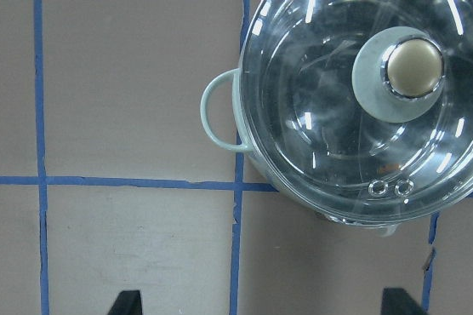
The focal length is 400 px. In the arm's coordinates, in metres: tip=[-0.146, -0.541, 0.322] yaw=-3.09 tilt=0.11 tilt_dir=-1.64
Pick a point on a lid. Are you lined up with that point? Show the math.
Lid: pixel (370, 110)
Where the gripper would land: (245, 208)
Error right in the picture ≈ 0.092 m
Error up in the picture ≈ 0.092 m
Picture right, in the arm's axes = (cos(yaw), sin(yaw)) = (cos(-3.09), sin(-3.09)) = (-0.999, -0.052)
Picture up, in the arm's axes = (-sin(yaw), cos(yaw)) = (0.052, -0.999)
Move = error right × picture right + error up × picture up = 0.092 × (-0.999, -0.052) + 0.092 × (0.052, -0.999) = (-0.087, -0.097) m
Target = tip + move = (-0.146, -0.541) + (-0.087, -0.097) = (-0.233, -0.638) m
Distance to move = √((-0.087)² + (-0.097)²) = 0.130 m
Lined up (within 0.02 m)? 0.130 ≥ 0.02, so no
